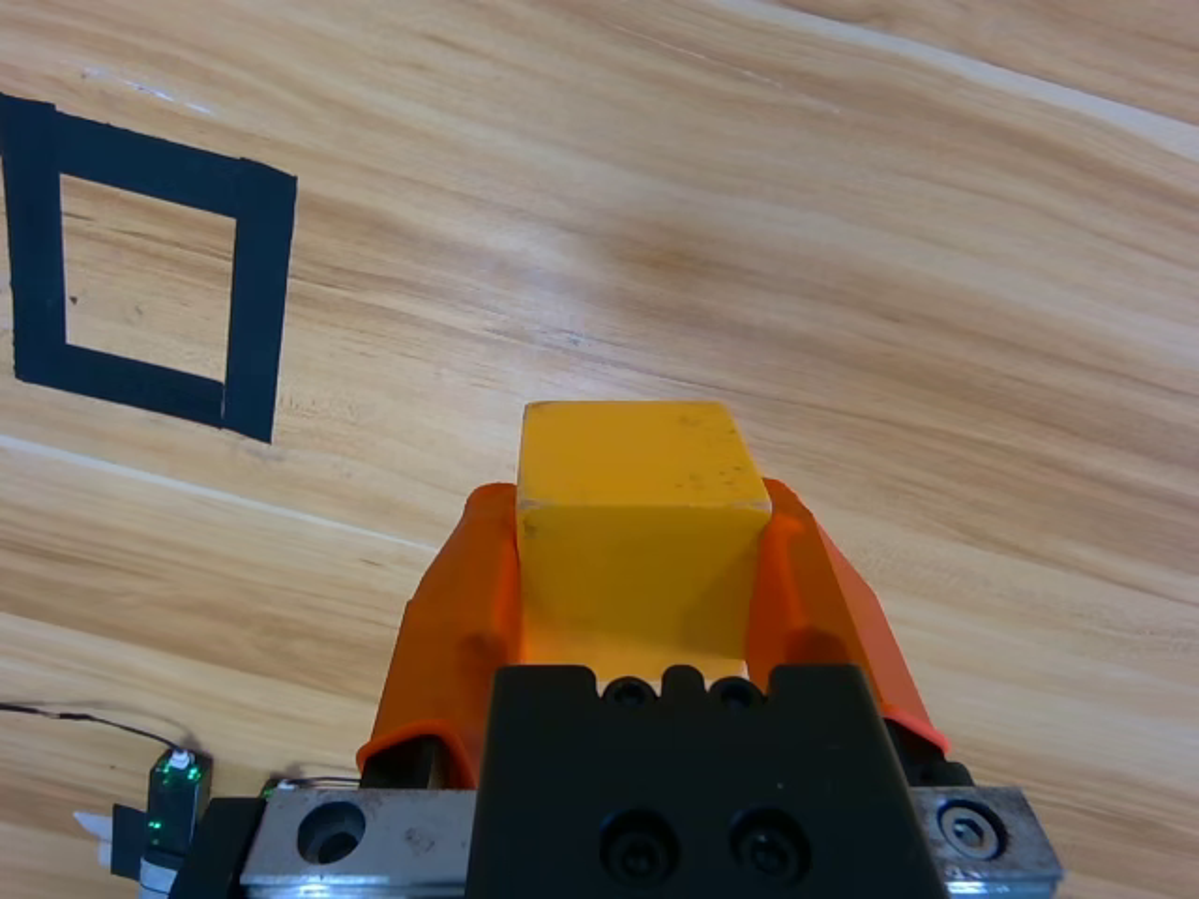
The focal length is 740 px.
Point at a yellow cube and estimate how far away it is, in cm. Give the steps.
Position in the image: (643, 501)
Endpoints: (519, 540), (757, 540)
Size in pixels = 757 - 519 = 238 px
Physical size ≈ 4.0 cm
Distance = focal length * physical size / size in pixels = 740 * 4.0 / 238 = 12.4 cm
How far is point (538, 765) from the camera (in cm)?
7.1
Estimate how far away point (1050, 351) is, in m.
0.257
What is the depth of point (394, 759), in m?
0.086
